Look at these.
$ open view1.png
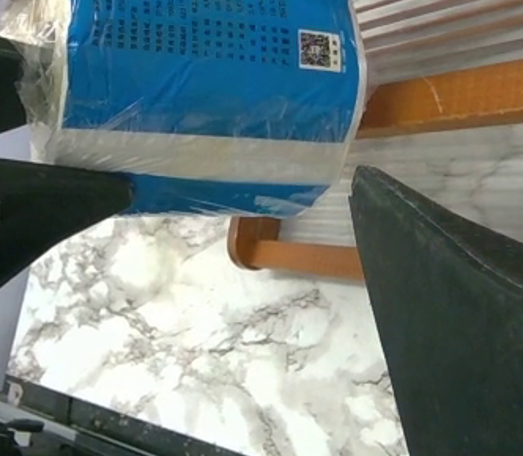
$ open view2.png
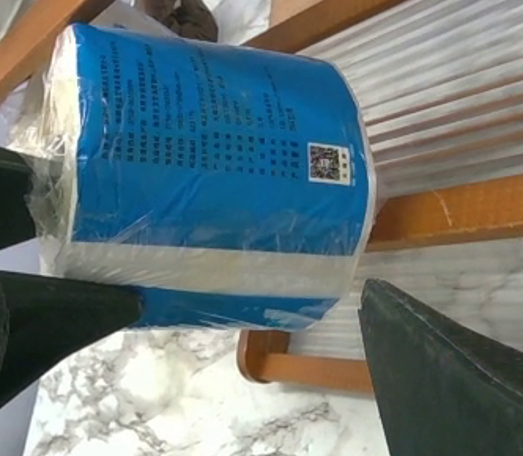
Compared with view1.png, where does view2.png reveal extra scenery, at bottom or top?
top
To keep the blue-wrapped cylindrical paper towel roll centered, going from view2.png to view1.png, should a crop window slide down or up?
up
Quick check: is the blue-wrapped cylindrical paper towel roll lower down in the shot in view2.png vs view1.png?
yes
